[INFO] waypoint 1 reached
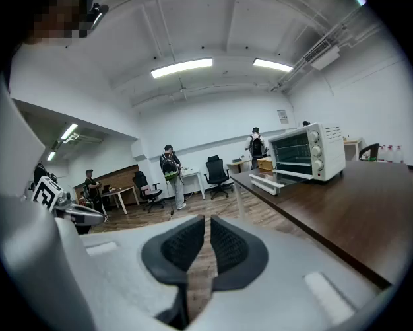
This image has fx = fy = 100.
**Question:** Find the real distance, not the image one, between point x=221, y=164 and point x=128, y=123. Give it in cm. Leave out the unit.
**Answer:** 288

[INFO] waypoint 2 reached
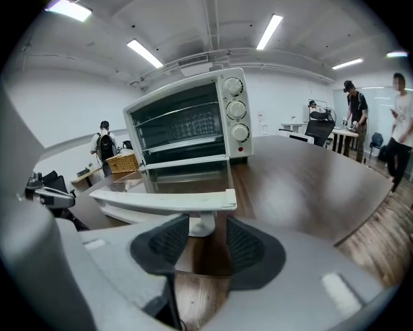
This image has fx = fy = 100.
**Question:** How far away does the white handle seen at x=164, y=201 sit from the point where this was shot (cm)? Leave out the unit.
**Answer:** 11

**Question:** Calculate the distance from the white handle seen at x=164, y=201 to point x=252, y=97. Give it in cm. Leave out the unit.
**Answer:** 394

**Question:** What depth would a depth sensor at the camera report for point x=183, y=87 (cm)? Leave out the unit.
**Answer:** 24

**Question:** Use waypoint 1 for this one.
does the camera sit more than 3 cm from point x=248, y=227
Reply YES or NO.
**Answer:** YES.

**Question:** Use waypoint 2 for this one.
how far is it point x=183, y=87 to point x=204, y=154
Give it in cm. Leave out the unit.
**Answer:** 21

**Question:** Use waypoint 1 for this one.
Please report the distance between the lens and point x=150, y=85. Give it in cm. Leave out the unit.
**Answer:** 208

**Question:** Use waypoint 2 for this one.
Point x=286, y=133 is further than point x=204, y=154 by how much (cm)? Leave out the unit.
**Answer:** 79

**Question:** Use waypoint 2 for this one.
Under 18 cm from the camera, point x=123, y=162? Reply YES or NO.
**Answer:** NO.

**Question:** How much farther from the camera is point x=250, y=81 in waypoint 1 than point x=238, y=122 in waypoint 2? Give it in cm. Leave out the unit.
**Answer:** 223

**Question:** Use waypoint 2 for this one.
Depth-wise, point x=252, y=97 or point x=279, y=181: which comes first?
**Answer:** point x=279, y=181

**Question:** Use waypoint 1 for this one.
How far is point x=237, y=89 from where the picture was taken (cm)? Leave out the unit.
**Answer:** 278

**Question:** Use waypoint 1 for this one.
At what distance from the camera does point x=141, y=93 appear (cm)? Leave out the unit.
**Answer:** 220

